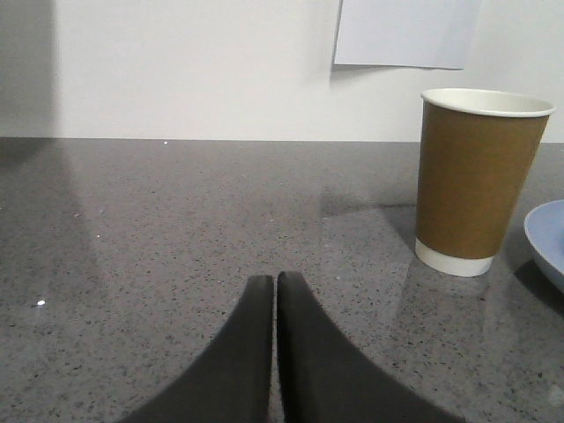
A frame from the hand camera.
Of the point at column 144, row 56 and the point at column 42, row 388, the more remote from the camera is the point at column 144, row 56.
Seen from the camera, the point at column 415, row 127 lies at a depth of 68.5 centimetres.
The point at column 476, row 28 is at a depth of 63.1 centimetres.
